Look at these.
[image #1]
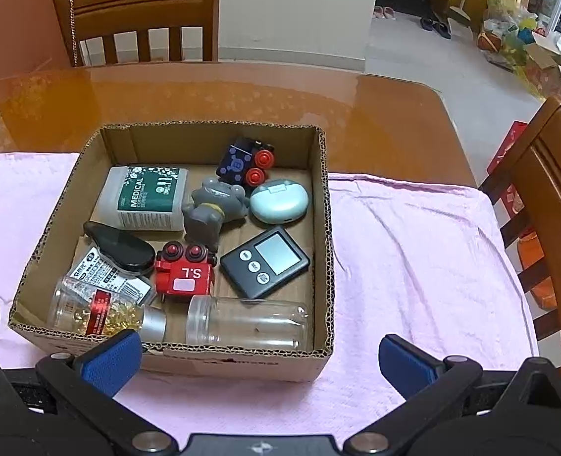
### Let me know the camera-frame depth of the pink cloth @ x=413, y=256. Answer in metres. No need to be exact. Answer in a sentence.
The depth at the pink cloth @ x=413, y=256 is 0.37 m.

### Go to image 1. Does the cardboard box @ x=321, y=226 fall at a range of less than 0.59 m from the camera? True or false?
True

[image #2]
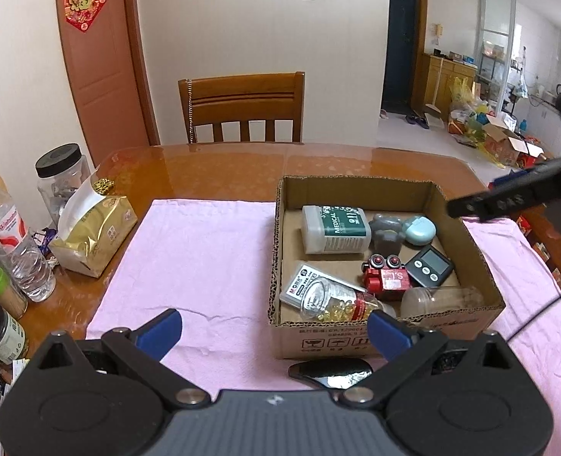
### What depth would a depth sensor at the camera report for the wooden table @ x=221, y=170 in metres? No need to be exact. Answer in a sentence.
In this image, the depth of the wooden table @ x=221, y=170 is roughly 0.57 m.

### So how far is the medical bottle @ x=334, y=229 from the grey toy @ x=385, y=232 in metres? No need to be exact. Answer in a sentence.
The grey toy @ x=385, y=232 lies at a distance from the medical bottle @ x=334, y=229 of about 0.07 m.

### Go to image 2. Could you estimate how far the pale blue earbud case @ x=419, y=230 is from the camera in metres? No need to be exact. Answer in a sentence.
The pale blue earbud case @ x=419, y=230 lies at roughly 0.37 m from the camera.

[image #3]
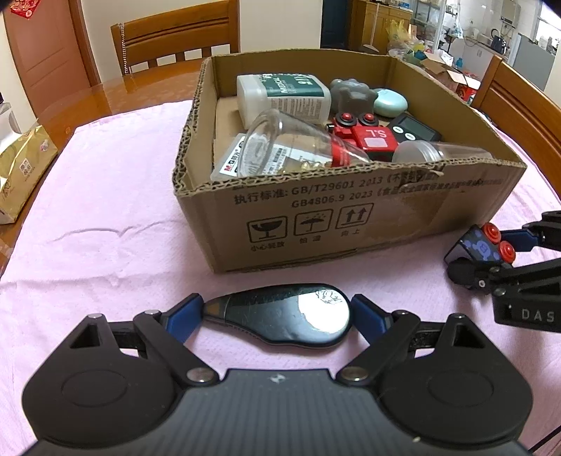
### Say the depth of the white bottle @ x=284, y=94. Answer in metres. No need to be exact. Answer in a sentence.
The z-distance from the camera to the white bottle @ x=284, y=94 is 0.21 m.

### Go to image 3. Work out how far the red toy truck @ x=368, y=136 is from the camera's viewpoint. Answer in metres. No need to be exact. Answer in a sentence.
The image puts the red toy truck @ x=368, y=136 at a depth of 0.18 m.

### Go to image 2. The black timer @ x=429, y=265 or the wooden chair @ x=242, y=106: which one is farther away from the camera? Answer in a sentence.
Seen from the camera, of the black timer @ x=429, y=265 and the wooden chair @ x=242, y=106 the further one is the wooden chair.

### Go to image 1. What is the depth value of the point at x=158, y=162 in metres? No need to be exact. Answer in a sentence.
The camera sees the point at x=158, y=162 at a depth of 0.42 m.

